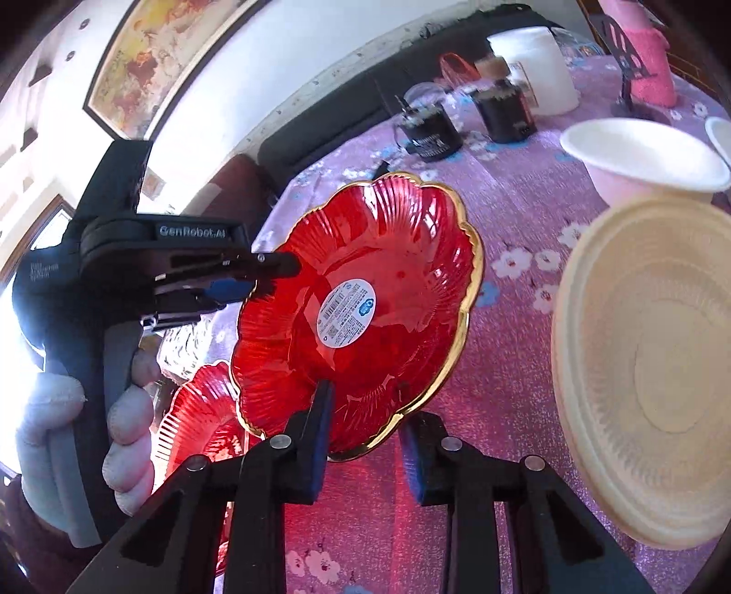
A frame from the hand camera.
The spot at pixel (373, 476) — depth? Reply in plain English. 142 mm from the camera.
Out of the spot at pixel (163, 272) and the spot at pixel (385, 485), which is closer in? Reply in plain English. It's the spot at pixel (163, 272).
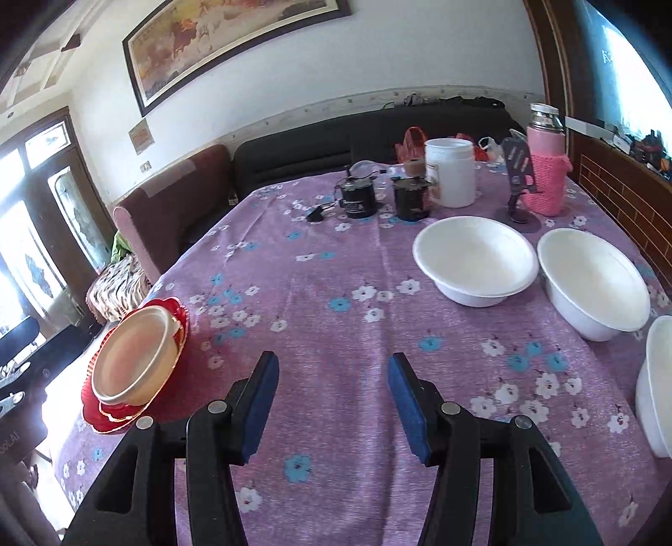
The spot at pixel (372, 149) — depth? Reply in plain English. 1253 mm from the camera.
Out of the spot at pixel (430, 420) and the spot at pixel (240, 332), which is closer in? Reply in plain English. It's the spot at pixel (430, 420).
